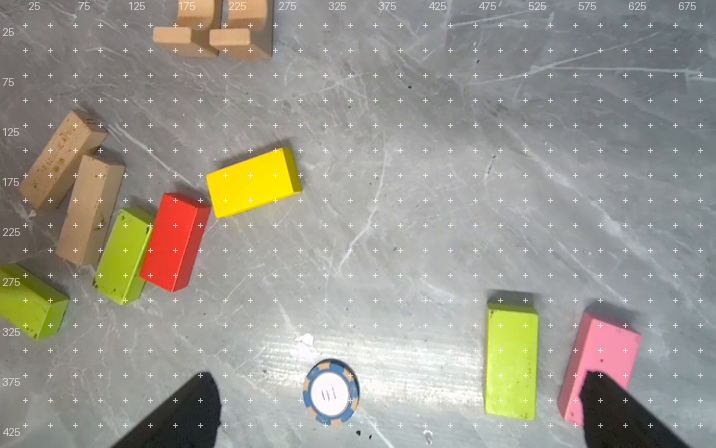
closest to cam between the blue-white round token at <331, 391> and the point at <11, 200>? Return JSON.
{"estimate": "blue-white round token at <331, 391>"}

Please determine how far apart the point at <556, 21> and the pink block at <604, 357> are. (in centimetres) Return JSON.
{"estimate_cm": 19.5}

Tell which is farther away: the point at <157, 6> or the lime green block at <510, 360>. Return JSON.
{"estimate": "point at <157, 6>"}

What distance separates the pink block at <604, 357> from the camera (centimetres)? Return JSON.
{"estimate_cm": 21.0}

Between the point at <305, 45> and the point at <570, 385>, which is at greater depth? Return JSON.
{"estimate": "point at <305, 45>"}

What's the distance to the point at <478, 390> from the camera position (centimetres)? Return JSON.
{"estimate_cm": 24.7}

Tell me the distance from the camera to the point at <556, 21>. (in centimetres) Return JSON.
{"estimate_cm": 21.3}

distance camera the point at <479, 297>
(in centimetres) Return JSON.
{"estimate_cm": 24.2}

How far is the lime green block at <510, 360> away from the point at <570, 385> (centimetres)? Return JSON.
{"estimate_cm": 3.7}

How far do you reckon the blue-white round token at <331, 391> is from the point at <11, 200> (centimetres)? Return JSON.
{"estimate_cm": 30.3}

